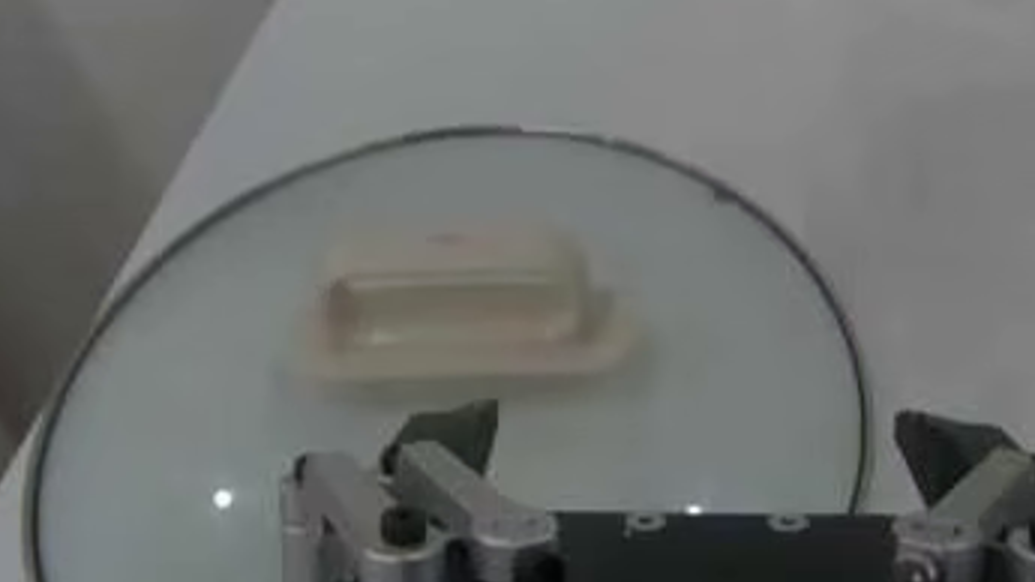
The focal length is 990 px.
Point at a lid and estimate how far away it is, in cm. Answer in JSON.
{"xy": [718, 421], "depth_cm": 34.5}
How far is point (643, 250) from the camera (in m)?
0.40
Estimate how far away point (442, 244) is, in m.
0.32
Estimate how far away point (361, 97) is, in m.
0.49
